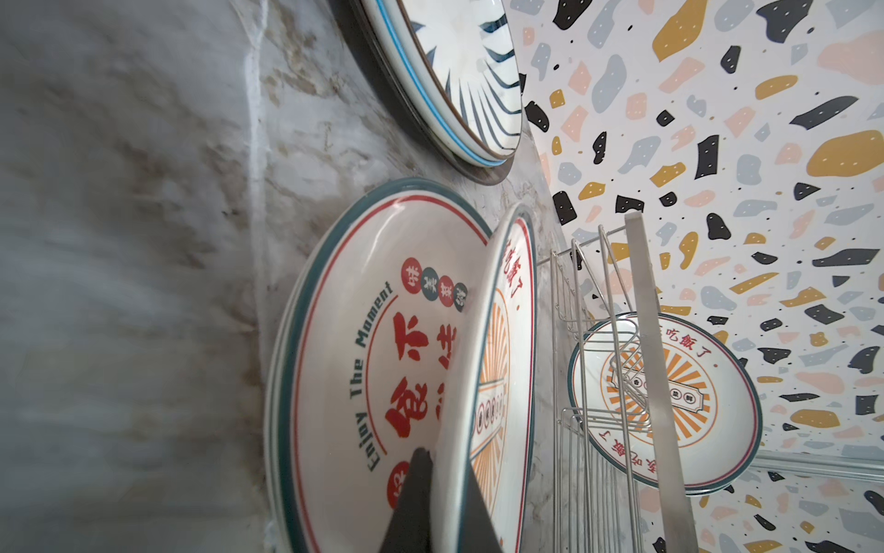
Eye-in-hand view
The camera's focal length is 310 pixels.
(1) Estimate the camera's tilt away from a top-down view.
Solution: 56 deg
